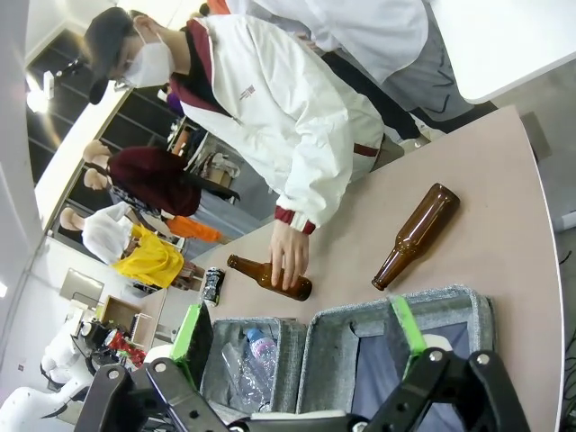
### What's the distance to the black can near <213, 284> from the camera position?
About 1085 millimeters

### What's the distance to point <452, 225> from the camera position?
About 479 millimeters

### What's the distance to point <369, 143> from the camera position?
About 803 millimeters

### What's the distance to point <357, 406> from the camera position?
About 465 millimeters

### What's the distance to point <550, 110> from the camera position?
About 1116 millimeters

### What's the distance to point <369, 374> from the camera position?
About 477 millimeters

